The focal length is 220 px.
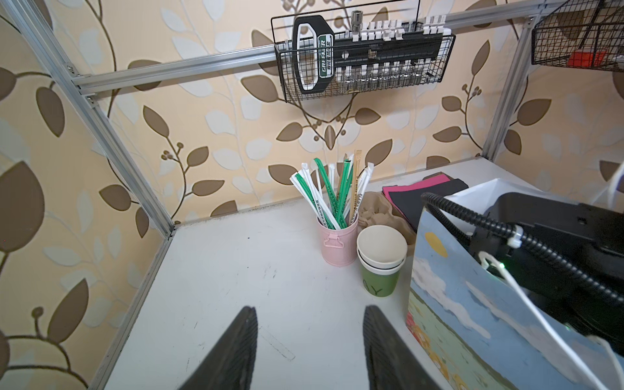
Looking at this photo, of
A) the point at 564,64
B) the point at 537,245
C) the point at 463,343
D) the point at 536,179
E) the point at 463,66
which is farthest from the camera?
the point at 536,179

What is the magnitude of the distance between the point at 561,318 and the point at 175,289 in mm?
662

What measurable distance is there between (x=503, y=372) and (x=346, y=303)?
276 mm

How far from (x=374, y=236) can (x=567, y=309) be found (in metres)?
0.26

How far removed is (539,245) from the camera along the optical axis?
15.7 centimetres

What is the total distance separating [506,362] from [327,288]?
32.3cm

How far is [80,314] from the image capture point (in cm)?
44.6

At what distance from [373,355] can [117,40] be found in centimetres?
72.9

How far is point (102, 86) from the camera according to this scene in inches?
20.30

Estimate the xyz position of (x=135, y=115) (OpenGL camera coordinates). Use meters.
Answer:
(-0.467, 0.197, -0.574)

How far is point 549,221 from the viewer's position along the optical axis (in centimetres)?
15.8

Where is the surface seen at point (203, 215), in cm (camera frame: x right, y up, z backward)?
(-38.0, -6.9, -76.8)

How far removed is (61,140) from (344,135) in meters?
0.69

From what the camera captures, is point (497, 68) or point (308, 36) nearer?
point (308, 36)

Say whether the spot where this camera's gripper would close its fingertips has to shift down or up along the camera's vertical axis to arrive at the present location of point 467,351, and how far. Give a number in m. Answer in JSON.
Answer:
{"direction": "down", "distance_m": 0.116}

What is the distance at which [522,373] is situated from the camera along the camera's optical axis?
0.18 meters

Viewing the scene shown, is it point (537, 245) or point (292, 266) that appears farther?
point (292, 266)

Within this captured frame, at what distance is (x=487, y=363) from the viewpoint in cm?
22.0

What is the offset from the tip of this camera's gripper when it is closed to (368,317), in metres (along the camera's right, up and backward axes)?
(0.024, 0.005, 0.006)

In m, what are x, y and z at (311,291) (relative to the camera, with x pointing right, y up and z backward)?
(-0.001, -0.200, -0.482)

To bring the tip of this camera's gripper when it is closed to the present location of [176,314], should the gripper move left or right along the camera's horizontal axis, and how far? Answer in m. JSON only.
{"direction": "left", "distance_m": 0.300}

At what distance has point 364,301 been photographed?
44.9 cm

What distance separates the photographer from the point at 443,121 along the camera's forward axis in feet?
2.41

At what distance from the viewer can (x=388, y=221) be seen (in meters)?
0.53

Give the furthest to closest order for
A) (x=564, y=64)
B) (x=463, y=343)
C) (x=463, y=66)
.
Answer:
(x=463, y=66) > (x=564, y=64) > (x=463, y=343)

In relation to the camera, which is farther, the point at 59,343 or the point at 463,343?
the point at 59,343

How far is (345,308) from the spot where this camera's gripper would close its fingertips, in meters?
0.39
